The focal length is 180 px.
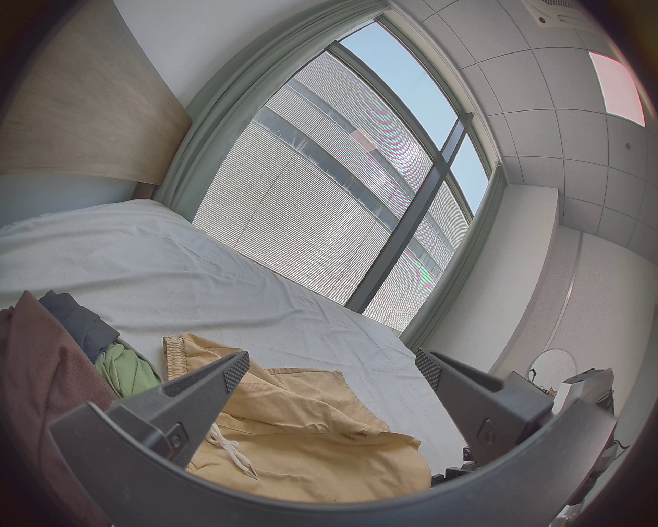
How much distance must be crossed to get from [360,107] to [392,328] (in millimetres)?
2009

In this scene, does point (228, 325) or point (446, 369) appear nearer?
point (446, 369)

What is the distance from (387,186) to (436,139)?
84.1 centimetres

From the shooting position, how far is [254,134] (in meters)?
0.88

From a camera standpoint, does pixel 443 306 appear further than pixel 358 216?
Yes

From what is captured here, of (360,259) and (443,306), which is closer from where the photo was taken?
(360,259)

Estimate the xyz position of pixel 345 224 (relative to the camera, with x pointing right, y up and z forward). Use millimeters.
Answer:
(129, 294, 1302)

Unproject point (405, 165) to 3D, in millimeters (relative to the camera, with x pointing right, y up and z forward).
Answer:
(677, 862, 1362)

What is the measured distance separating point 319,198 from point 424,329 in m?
1.64

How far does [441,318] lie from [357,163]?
181.7 cm

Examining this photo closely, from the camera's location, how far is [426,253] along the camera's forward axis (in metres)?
1.63

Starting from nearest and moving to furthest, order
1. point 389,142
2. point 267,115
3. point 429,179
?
point 267,115 → point 389,142 → point 429,179

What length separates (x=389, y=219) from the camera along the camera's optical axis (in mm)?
1456

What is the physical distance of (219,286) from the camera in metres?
0.51

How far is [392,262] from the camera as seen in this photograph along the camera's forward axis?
1.42 meters

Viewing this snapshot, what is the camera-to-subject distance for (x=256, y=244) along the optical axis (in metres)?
1.08

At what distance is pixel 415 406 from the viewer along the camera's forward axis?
1.635 feet

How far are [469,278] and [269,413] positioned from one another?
235.2 cm

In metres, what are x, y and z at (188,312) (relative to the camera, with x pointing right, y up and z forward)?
(-0.313, -0.109, 0.325)

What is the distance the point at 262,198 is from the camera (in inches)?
39.94

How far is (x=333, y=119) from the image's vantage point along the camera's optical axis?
3.369 feet

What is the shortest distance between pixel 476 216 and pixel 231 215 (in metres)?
2.38

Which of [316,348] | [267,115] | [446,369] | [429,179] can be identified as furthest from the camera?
[429,179]
